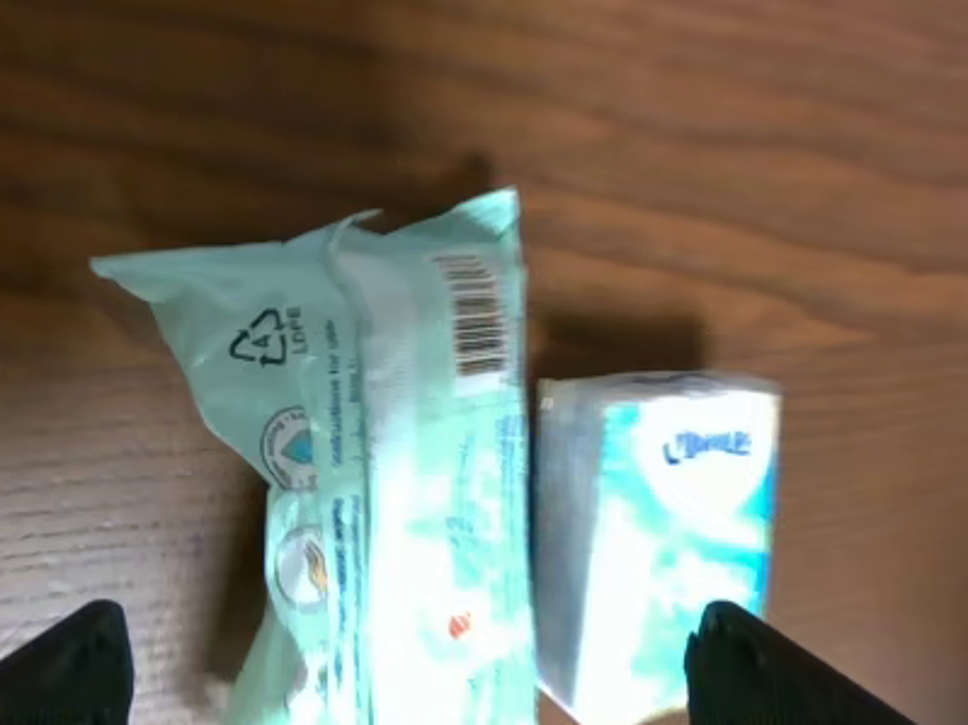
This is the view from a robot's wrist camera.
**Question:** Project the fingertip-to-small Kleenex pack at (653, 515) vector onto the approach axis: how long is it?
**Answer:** It's 6.1 cm.

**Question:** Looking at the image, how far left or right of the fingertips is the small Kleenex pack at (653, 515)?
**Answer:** My estimate is 5.2 cm to the right.

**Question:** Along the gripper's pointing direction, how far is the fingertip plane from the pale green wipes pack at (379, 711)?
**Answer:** 2.2 cm ahead.

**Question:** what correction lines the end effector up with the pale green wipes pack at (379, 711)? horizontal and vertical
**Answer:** That's 0.3 cm to the left and 3.7 cm down.

